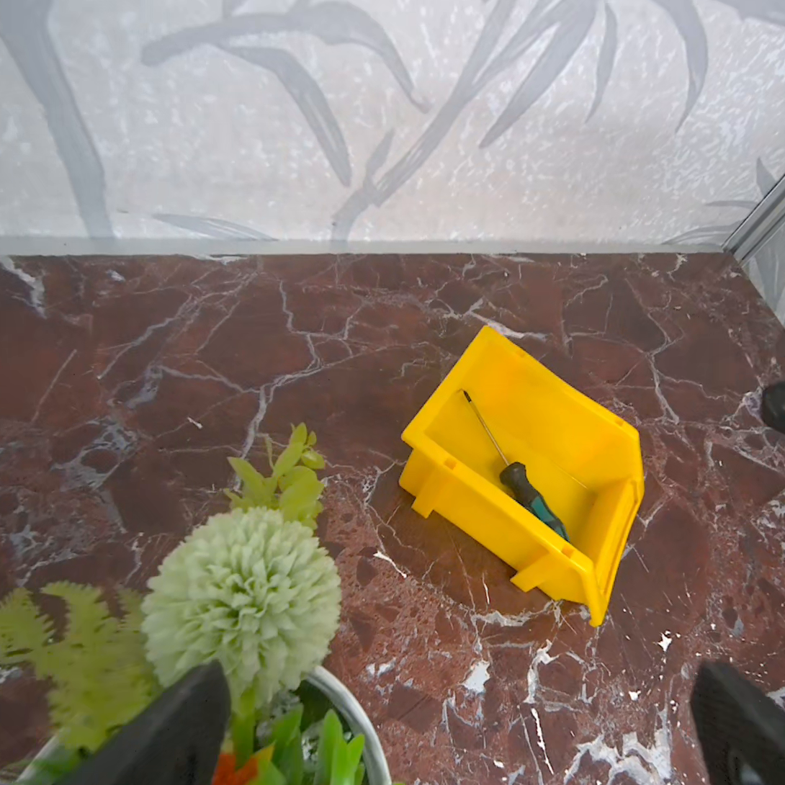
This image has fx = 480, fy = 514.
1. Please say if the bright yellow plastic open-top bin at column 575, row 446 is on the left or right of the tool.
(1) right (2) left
1
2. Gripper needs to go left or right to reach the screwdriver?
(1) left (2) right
2
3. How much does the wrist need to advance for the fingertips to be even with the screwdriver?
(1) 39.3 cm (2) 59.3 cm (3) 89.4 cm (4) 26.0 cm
4
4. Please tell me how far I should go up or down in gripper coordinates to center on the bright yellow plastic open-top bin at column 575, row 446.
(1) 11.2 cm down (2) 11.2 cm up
1
